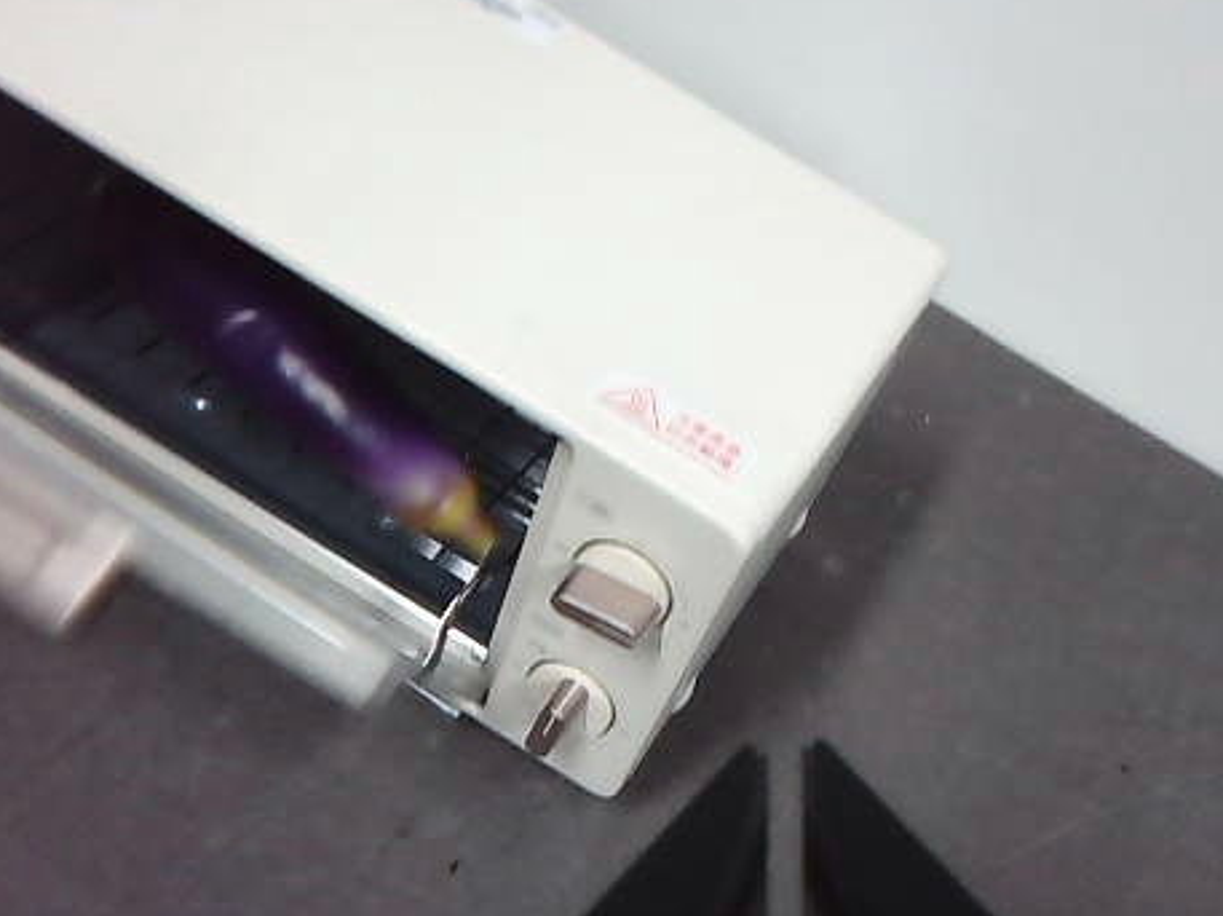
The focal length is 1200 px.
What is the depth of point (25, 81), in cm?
37.5
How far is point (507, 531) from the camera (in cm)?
46.8
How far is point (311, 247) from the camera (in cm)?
37.5
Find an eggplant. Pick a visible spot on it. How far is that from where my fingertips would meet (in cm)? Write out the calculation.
Where the fingertips would meet: pixel (788, 781), depth ≈ 12.3 cm
Eggplant: pixel (236, 306), depth ≈ 47.3 cm
Forward = object depth - fingertip depth = 47.3 - 12.3 = 35.0 cm
Right of the fingertips ≈ -21.2 cm
Down from the fingertips ≈ -10.2 cm
Straight-line distance = √(forward² + right² + down²) = √(35.0² + (-21.2)² + (-10.2)²) = 42.2 cm
